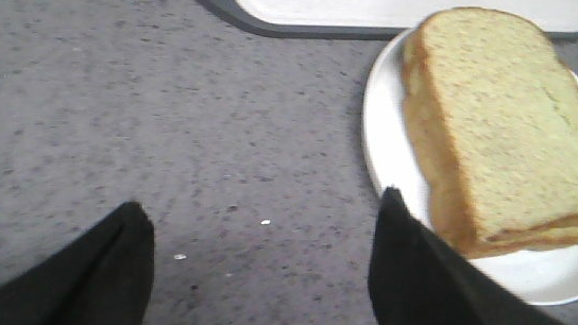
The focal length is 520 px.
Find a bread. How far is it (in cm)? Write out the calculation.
Location: (516, 167)
Edge pixels: (473, 7), (537, 248)
Apparent size = √((537 - 473)² + (248 - 7)²) = 249 px
Physical size ≈ 14.7 cm
Distance = focal length · physical size / apparent size = 520 · 14.7 / 249 = 30.7 cm
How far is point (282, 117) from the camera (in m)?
0.294
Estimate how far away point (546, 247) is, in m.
0.302
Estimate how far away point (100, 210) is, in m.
0.241
